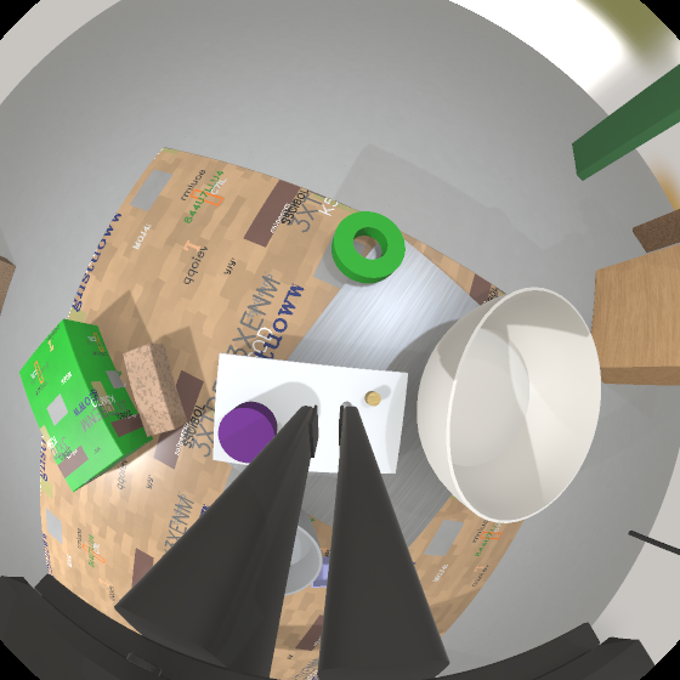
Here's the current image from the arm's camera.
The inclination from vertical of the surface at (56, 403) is 90°.
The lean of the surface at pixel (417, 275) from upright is 90°.
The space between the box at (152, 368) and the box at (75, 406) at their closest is 14 millimeters.
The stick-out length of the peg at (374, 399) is 9 millimeters.
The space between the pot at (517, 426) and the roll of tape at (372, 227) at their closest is 70 millimeters.
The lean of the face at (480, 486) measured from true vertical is 19°.
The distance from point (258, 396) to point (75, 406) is 167 millimeters.
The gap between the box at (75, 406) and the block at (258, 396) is 73 millimeters.
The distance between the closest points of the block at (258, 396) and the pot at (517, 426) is 11 millimeters.
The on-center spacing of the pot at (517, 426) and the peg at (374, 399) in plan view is 131 millimeters.
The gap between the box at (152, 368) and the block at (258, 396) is 36 millimeters.
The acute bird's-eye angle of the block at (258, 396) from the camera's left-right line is 6°.
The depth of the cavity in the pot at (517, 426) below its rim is 89 millimeters.
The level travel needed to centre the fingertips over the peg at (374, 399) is 43 millimeters.
